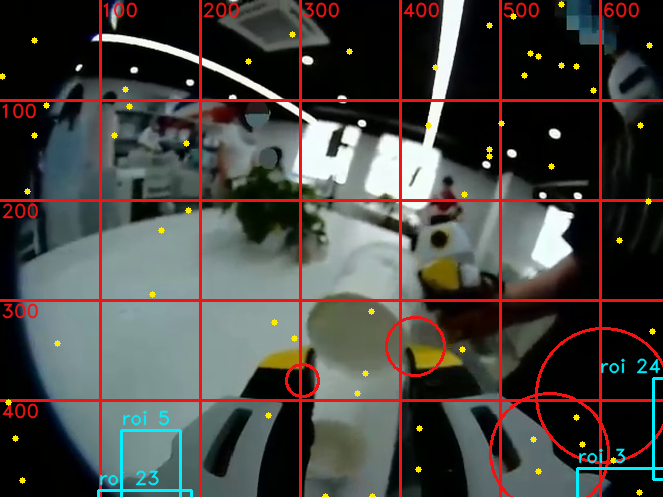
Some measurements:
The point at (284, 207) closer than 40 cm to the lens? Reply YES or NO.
NO.

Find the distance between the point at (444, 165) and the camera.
Seen from the camera, the point at (444, 165) lies at a depth of 481 cm.

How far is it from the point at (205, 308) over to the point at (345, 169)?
Between the point at (205, 308) and the point at (345, 169), the distance is 547 cm.

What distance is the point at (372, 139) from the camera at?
The z-distance from the camera to the point at (372, 139) is 507 cm.

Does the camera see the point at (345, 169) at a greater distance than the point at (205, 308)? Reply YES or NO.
YES.

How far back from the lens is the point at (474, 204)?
The picture puts the point at (474, 204) at a depth of 482 cm.

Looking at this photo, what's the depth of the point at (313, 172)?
From the lens, the point at (313, 172) is about 553 cm away.

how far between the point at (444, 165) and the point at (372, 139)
In the real scene, the point at (444, 165) and the point at (372, 139) are separated by 193 cm, point to point.

